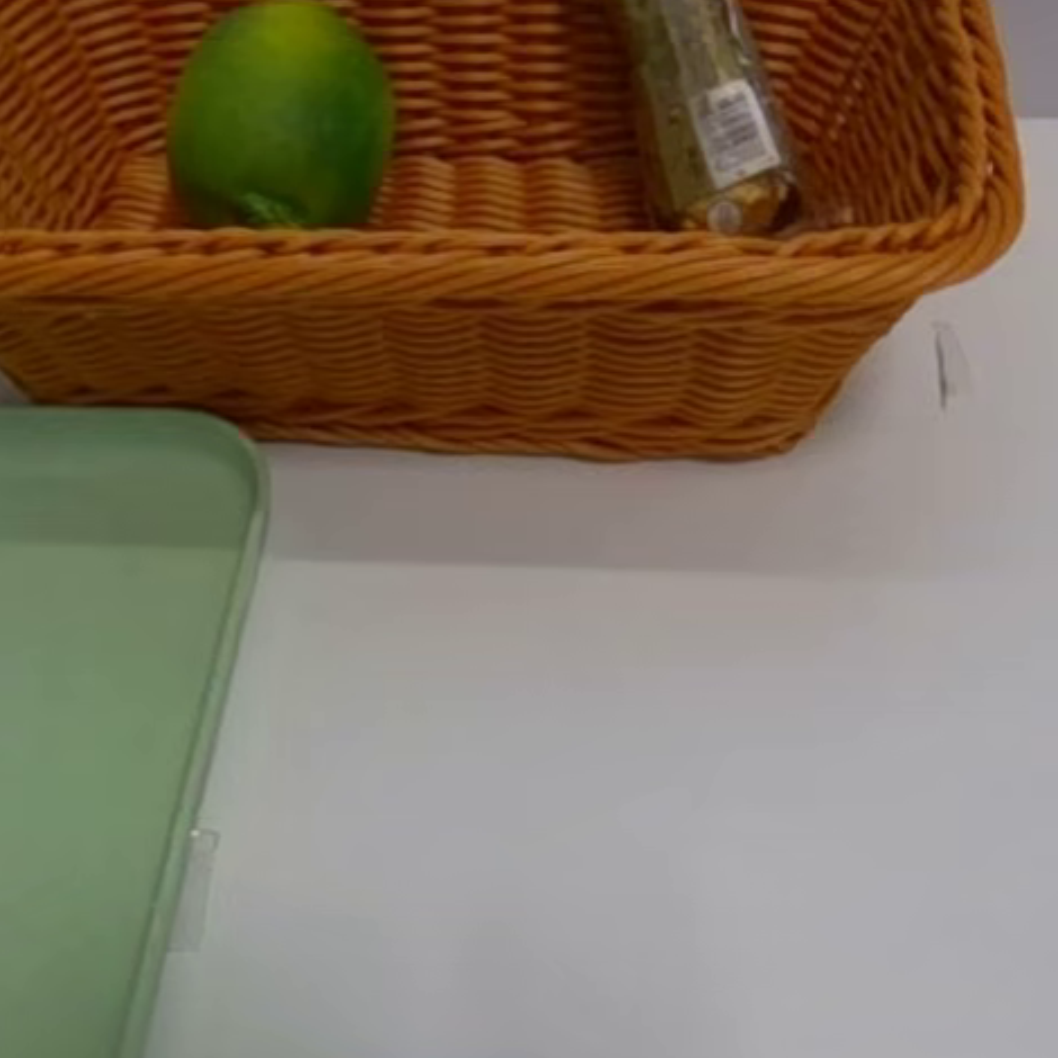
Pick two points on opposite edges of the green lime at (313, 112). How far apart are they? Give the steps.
True size: about 6.2 cm
Endpoints: (172, 112), (392, 112)
Size in pixels = 392 - 172 = 220 px
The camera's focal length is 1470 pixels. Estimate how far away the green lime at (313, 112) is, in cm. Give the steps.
Distance = focal length * true size / size in pixels = 1470 * 6.2 / 220 = 41.4 cm
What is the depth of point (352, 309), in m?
0.346
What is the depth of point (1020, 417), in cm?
40.6
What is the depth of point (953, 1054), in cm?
29.1
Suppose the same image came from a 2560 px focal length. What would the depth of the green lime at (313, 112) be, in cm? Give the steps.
Distance = focal length * true size / size in pixels = 2560 * 6.2 / 220 = 72.1 cm
